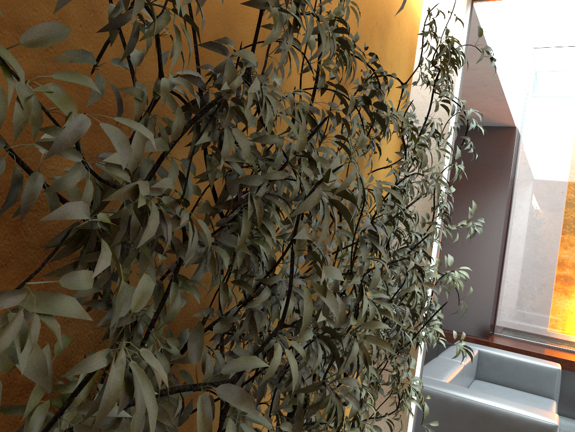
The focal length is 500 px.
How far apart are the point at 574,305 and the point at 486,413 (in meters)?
3.29

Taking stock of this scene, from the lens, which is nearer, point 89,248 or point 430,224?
point 89,248

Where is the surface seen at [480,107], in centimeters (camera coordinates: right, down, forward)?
(195, -109, 504)

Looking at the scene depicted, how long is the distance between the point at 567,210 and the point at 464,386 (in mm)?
2798

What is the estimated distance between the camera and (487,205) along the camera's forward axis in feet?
18.5

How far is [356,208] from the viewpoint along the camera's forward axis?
853mm

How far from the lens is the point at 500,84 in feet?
14.0

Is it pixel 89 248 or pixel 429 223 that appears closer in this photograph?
pixel 89 248

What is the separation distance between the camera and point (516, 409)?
116 inches

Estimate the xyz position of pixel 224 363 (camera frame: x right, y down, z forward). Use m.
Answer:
(-0.13, 0.31, 1.07)

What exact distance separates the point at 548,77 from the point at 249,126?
6.01m

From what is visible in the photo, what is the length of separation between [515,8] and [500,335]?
361 cm

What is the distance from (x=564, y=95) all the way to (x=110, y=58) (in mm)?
6041

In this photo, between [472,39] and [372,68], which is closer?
[372,68]

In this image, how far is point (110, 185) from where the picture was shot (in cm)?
73

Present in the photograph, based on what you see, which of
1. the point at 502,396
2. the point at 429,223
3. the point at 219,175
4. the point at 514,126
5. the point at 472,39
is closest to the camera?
the point at 219,175

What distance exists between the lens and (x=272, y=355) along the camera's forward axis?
1.29 metres

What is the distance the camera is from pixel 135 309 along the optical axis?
591 mm

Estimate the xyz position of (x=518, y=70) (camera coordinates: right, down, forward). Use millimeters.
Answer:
(2380, -1505, 5142)

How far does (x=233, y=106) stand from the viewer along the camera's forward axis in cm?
95

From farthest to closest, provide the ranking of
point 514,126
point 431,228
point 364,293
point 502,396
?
point 514,126 → point 502,396 → point 431,228 → point 364,293

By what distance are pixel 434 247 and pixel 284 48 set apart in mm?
1947

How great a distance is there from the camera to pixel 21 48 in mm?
899
